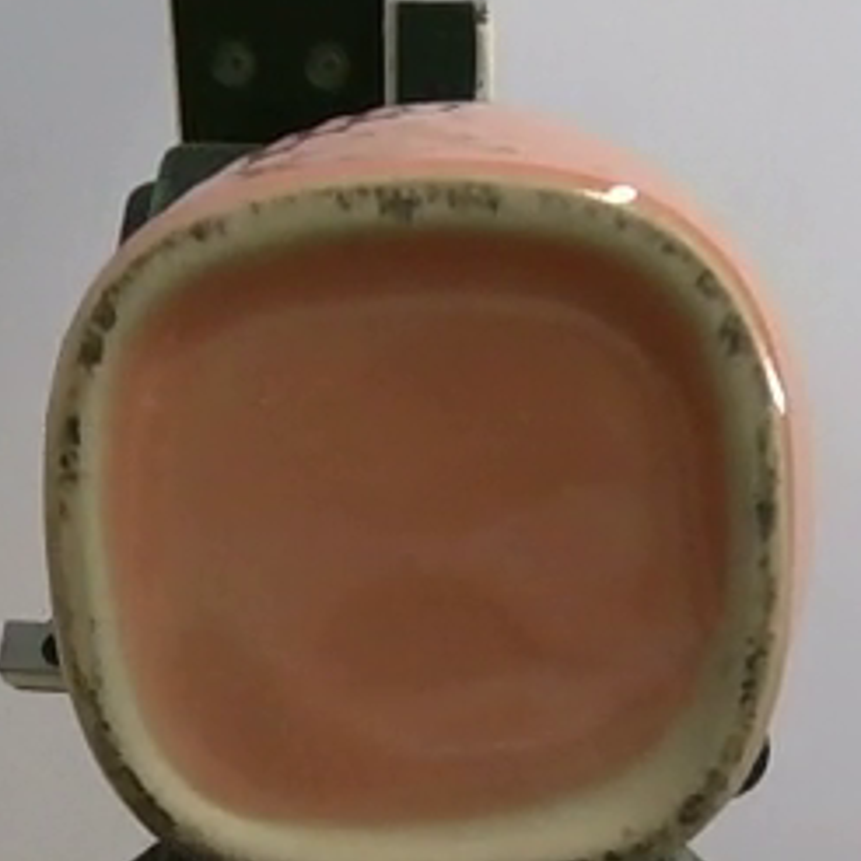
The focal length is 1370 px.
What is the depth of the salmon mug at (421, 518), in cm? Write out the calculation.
Physical size ≈ 4.8 cm
Opposite edges: (185, 194), (666, 852)
Apparent size = √((666 - 185)² + (852 - 194)²) = 815 px
Distance = focal length · physical size / apparent size = 1370 · 4.8 / 815 = 8.1 cm
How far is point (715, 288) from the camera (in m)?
0.076
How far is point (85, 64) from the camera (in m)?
0.655
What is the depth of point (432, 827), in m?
0.086
